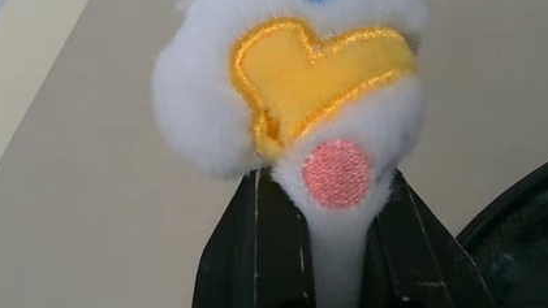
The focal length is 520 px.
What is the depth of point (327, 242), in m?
0.069
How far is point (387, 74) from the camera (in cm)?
7.3
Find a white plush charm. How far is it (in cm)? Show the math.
Position in the image: (285, 74)
Opposite edges: (153, 85), (395, 166)
Size in pixels = √((395 − 153)² + (166 − 85)²) = 255 px
Real size ≈ 3.9 cm
Depth = focal length × real size / size in pixels = 520 × 3.9 / 255 = 8.0 cm
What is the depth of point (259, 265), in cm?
6.3
